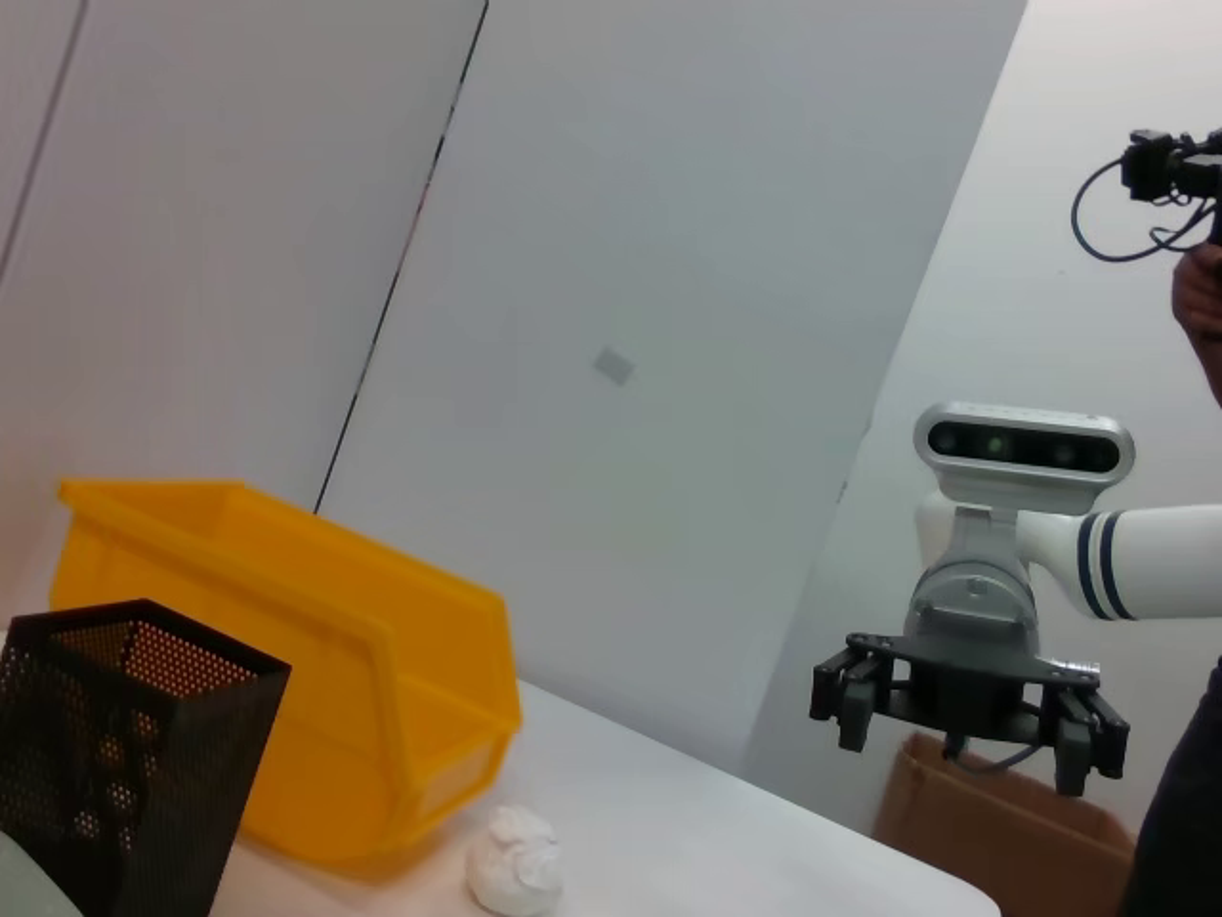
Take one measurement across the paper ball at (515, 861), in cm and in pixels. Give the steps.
Real size: about 4.3 cm
Edge pixels: (468, 861), (560, 861)
Apparent size = 560 - 468 = 92 px
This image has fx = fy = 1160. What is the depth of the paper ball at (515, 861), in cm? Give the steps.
Distance from the camera = focal length * real size / apparent size = 1160 * 4.3 / 92 = 54.2 cm
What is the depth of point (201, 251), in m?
0.70
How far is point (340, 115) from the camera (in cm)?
79.1
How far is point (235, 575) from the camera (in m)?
0.52
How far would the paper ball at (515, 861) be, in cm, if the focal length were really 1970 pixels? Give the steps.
Distance from the camera = focal length * real size / apparent size = 1970 * 4.3 / 92 = 92.1 cm
